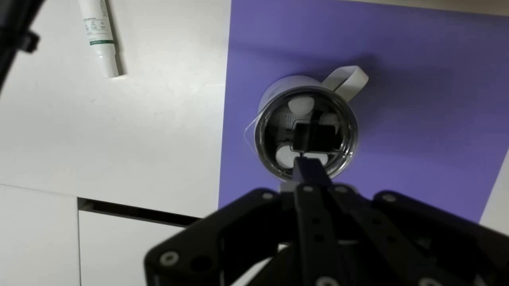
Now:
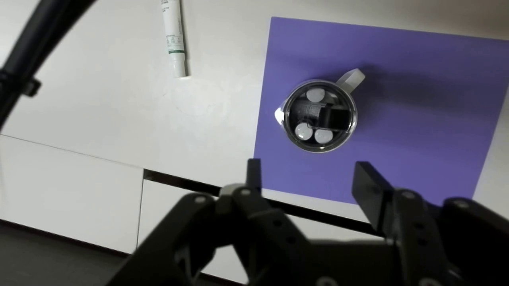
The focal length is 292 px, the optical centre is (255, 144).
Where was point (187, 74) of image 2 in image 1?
[120, 72]
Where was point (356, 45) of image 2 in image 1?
[347, 29]
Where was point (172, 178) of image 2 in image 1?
[117, 206]
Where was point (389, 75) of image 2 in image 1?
[390, 68]
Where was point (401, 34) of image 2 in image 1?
[406, 13]
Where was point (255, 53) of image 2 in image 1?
[213, 41]
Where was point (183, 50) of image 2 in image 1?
[112, 39]
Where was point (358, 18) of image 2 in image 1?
out of view
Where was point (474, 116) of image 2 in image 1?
[491, 117]
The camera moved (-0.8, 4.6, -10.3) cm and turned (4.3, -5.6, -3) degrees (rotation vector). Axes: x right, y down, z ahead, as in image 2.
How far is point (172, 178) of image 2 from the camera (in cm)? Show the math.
Match in image 1: (117, 206)
Lens distortion: small
With the camera's turn undone = (117, 206) rotated by (-4.3, 5.6, 3) degrees = (145, 220)
Parallax in y = 220 - 178 = 42 px
Pixels from centre = 220 - 144 = 76 px
Depth = (focal length · move down - pixels from centre · move ahead) / parallax = (292 · 4.6 - 76 · (-10.3)) / 42 = (1343.2 - (-782.8)) / 42 = 2126 / 42 = 50.6 cm
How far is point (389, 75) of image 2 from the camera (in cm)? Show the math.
Match in image 1: (390, 68)
Lens distortion: small
With the camera's turn undone = (390, 68) rotated by (-4.3, 5.6, 3) degrees = (427, 96)
Parallax in x = 427 - 389 = 38 px
Pixels from centre = 427 - 255 = 172 px
Depth = (focal length · move right - pixels from centre · move ahead) / parallax = (292 · (-0.8) - 172 · (-10.3)) / 38 = (-233.6 - (-1771.6)) / 38 = 1538 / 38 = 40.5 cm
